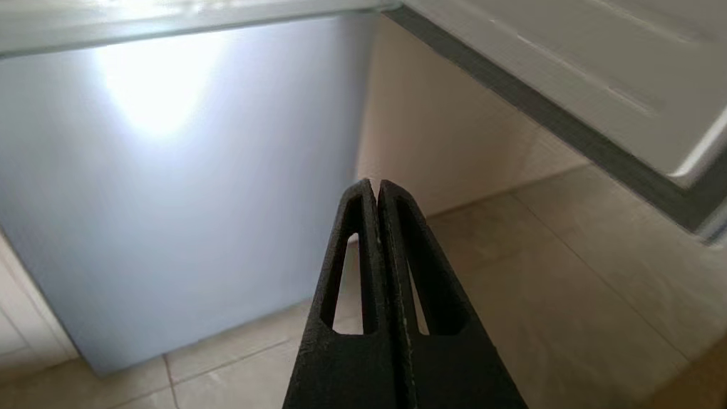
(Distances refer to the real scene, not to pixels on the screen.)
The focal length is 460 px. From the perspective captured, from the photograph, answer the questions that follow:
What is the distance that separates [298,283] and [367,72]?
0.537m

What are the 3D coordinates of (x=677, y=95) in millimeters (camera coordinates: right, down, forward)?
(229, -80, 353)

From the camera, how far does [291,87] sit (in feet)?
2.429

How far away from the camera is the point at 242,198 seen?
33.16 inches

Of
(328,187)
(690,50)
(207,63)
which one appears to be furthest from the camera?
(328,187)

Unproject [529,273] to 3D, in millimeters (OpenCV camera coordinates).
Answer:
(468, 194, 1348)

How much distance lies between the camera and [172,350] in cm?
106.9

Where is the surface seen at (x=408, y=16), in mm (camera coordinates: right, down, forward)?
(53, -230, 571)

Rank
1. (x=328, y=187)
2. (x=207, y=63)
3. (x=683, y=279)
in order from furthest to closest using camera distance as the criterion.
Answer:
(x=683, y=279)
(x=328, y=187)
(x=207, y=63)

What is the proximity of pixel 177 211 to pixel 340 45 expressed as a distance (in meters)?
0.391

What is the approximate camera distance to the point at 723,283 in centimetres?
139.5

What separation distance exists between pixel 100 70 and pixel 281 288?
2.119 ft

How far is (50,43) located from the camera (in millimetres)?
394

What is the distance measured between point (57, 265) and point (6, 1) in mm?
517

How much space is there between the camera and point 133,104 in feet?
2.071

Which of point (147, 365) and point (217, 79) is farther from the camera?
point (147, 365)

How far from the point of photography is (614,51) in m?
0.384

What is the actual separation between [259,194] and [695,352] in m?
1.163

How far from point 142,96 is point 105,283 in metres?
0.383

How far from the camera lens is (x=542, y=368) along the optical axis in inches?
45.14

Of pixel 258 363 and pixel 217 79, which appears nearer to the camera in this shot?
pixel 217 79

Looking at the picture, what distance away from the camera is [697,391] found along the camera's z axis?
82.2 cm

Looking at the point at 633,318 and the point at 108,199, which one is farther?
the point at 633,318
